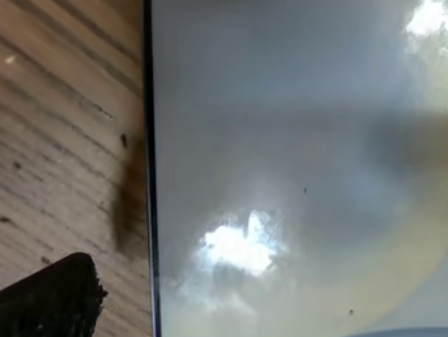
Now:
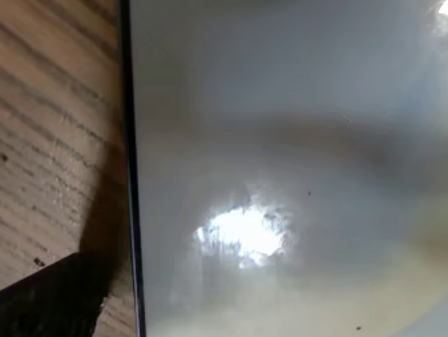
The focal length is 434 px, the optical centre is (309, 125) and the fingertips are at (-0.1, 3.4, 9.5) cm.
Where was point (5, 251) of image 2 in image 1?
[15, 251]
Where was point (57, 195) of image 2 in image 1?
[64, 199]
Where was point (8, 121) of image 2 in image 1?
[22, 133]
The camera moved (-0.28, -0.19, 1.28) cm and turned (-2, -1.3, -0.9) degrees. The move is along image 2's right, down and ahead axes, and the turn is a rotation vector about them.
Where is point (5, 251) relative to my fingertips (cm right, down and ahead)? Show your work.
Same point in image 1: (15, 251)
Lens distortion: small
Without the rotation = (15, 251) rotated by (2, 1.3, 0.9) degrees = (30, 229)
Parallax in x = 30 - 5 = 25 px
Pixels from centre = 30 - 309 = -279 px
Depth = (focal length * move right - pixels from centre * move ahead) / parallax = (434 * (-0.28) - (-279) * 1.28) / 25 = (-121.52 - (-357.12)) / 25 = 235.6 / 25 = 9.4 cm
Right of the camera = (x - centre x) * depth / focal length = (5 - 309) * 9.4 / 434 = -6.6 cm
Down from the camera = (y - centre y) * depth / focal length = (251 - 125) * 9.4 / 434 = 2.7 cm
From the fingertips = (right, down, depth) - fingertips = (-6.6, 2.7, 9.4) - (-0.1, 3.4, 9.5) = (-6.5, -0.7, -0.1) cm
Between the fingers? no
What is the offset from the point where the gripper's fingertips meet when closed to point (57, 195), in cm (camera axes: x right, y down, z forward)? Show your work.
Same point in image 1: (64, 199)
Lens distortion: small
Without the rotation = (64, 199) rotated by (2, 1.3, 0.9) degrees = (77, 179)
Parallax in x = 77 - 57 = 20 px
Pixels from centre = 77 - 309 = -232 px
Depth = (focal length * move right - pixels from centre * move ahead) / parallax = (434 * (-0.28) - (-232) * 1.28) / 20 = (-121.52 - (-296.96)) / 20 = 175.44 / 20 = 8.8 cm
Right of the camera = (x - centre x) * depth / focal length = (57 - 309) * 8.8 / 434 = -5.1 cm
Down from the camera = (y - centre y) * depth / focal length = (195 - 125) * 8.8 / 434 = 1.4 cm
From the fingertips = (right, down, depth) - fingertips = (-5.1, 1.4, 8.8) - (-0.1, 3.4, 9.5) = (-5.0, -2.0, -0.7) cm
Between the fingers? no
